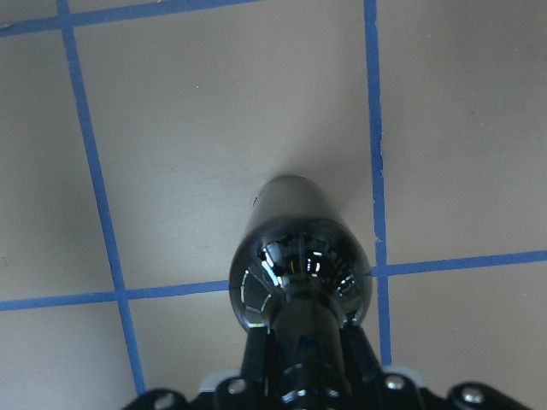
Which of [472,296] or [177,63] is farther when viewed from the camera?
[472,296]

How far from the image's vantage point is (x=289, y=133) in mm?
330

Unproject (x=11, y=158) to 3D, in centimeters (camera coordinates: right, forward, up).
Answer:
(-23.3, 34.3, 3.8)

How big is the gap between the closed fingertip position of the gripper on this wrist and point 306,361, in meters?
0.040

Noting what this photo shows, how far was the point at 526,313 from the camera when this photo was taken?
36.1 centimetres

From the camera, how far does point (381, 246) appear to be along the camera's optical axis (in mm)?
350

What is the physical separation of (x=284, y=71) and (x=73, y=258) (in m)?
0.253

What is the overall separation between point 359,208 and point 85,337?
11.33 inches

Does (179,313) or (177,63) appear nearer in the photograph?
(177,63)

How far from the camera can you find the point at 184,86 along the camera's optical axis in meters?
0.324

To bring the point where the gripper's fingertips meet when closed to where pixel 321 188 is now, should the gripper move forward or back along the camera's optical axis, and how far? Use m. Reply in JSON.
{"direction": "forward", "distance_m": 0.178}

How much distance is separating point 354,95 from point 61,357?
37.0 centimetres

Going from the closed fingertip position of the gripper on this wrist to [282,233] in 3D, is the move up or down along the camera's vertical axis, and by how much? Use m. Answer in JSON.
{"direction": "up", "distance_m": 0.045}

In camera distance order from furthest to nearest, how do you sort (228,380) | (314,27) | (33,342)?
(33,342)
(314,27)
(228,380)

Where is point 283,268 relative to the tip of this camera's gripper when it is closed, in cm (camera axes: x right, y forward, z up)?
(-0.9, 1.9, 3.0)

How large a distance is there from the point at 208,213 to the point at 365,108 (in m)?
0.160

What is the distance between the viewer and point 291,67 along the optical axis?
0.318 m

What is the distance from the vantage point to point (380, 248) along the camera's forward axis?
0.351 meters

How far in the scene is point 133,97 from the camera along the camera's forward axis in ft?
1.075

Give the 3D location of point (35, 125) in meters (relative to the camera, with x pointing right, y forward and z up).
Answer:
(-0.207, 0.336, 0.065)

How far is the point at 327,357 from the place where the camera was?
0.408 feet

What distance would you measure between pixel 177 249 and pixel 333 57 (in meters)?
0.213

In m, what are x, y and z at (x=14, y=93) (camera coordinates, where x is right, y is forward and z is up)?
(-0.222, 0.330, 0.092)

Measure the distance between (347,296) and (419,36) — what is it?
0.230 meters

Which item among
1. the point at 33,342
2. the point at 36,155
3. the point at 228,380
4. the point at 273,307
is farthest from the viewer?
the point at 33,342

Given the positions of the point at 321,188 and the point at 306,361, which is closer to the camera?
the point at 306,361

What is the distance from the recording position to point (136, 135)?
33.5cm
